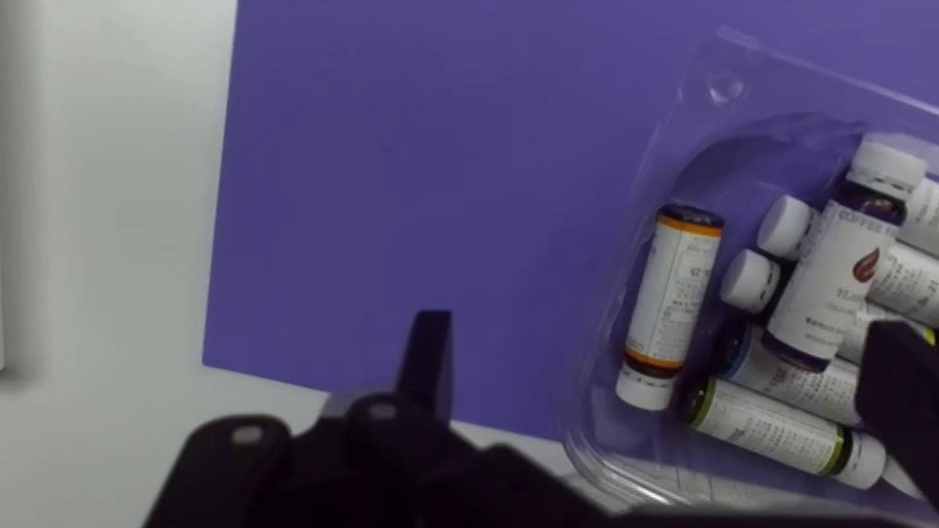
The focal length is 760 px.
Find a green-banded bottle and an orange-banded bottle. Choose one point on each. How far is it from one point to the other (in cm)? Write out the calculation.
Green-banded bottle: at (774, 423), depth ≈ 28.8 cm
Orange-banded bottle: at (675, 289), depth ≈ 27.8 cm
Gap across the image ≈ 6.5 cm
Depth gap = 28.8 − 27.8 = 1.0 cm
Total distance = √(gap across the image² + depth gap²) = √(6.5² + 1.0²) = 6.6 cm
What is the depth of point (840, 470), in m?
0.29
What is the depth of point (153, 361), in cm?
33.3
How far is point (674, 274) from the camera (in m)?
0.28
